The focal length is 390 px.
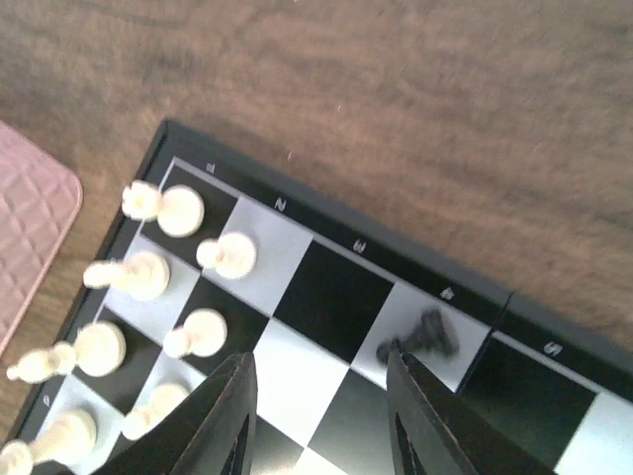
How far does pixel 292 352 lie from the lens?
13.2 centimetres

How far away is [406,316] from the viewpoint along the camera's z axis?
12.4 cm

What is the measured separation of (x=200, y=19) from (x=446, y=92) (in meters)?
0.113

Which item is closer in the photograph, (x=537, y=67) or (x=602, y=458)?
(x=602, y=458)

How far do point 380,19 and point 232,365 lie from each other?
13.9 centimetres

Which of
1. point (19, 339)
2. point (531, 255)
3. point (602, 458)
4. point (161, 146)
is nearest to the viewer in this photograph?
point (602, 458)

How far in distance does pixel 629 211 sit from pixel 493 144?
1.88 inches

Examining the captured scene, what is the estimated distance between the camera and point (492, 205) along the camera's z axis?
0.136 metres

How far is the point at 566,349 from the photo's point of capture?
0.368 feet

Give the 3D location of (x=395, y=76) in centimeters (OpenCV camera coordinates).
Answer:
(3.1, -6.2, 14.7)

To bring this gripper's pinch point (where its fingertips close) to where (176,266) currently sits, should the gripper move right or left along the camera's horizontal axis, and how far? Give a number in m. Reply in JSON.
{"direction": "left", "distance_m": 0.054}

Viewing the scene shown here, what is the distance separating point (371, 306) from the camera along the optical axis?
0.417ft

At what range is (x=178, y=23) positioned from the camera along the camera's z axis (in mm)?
174

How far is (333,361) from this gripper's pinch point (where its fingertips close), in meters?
0.035

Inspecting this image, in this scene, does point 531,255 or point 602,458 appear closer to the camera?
point 602,458

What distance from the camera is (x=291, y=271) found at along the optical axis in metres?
0.135

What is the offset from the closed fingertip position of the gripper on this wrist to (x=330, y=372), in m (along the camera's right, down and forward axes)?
(0.004, 0.011, 0.034)

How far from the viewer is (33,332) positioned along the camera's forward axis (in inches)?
7.15

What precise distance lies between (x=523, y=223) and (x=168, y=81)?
0.519ft

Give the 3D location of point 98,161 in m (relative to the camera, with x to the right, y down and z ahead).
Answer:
(-0.101, -0.035, 0.179)

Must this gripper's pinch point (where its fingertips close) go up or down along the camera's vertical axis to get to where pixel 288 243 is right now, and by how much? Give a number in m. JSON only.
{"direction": "up", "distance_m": 0.032}

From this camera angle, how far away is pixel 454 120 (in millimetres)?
141

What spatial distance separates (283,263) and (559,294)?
0.308ft

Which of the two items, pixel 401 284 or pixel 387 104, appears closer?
pixel 401 284

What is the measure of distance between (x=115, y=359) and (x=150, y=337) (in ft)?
0.048

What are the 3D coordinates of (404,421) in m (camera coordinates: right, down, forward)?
(0.019, 0.039, 0.082)

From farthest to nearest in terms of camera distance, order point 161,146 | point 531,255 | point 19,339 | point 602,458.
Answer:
1. point 19,339
2. point 161,146
3. point 531,255
4. point 602,458
